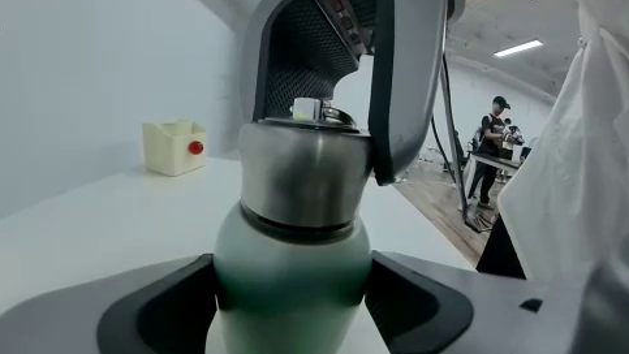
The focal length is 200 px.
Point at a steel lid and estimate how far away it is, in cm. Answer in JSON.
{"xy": [305, 175], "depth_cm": 6.8}
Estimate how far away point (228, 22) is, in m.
0.899
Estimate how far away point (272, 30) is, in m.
0.098
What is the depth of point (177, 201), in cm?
28.4
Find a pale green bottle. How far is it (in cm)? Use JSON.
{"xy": [289, 310], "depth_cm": 7.1}
